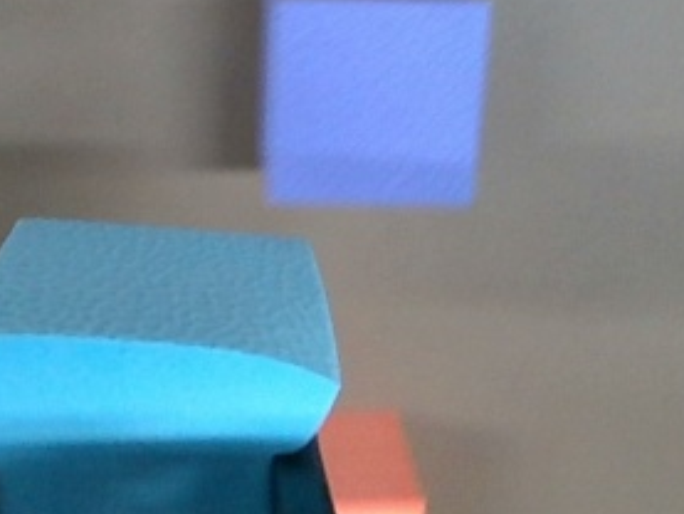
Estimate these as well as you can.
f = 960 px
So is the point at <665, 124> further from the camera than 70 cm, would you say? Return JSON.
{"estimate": false}
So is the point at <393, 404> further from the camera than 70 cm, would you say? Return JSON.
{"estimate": false}
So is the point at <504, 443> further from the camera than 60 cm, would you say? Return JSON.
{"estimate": false}
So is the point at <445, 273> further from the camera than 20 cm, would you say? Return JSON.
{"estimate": true}
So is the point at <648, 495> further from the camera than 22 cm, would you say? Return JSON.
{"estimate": true}
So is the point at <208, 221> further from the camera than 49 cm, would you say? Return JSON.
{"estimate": false}
